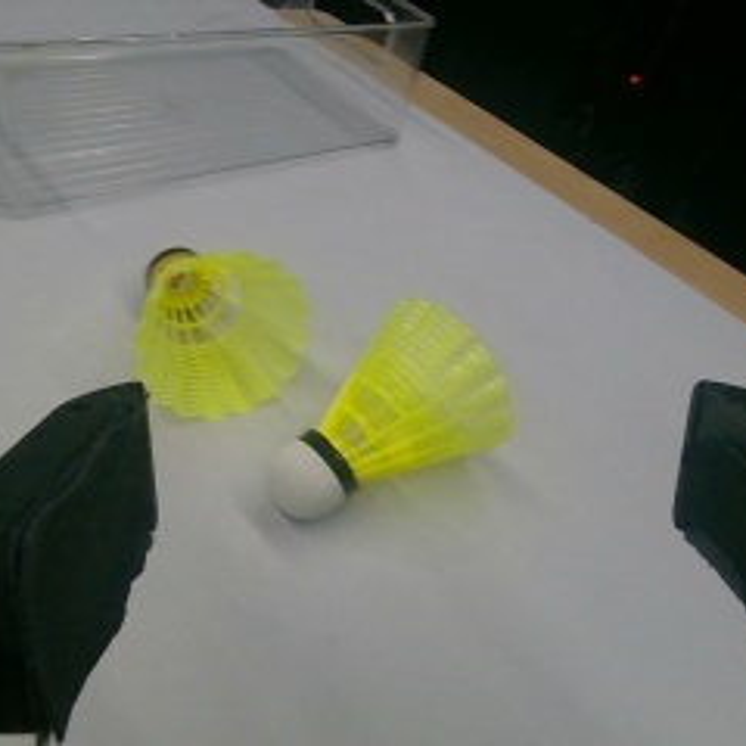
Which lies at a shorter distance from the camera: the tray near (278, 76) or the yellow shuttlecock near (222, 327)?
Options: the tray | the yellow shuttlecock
the yellow shuttlecock
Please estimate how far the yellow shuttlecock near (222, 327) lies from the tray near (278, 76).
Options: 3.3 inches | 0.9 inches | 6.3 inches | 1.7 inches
6.3 inches
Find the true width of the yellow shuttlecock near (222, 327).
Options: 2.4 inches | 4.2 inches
2.4 inches
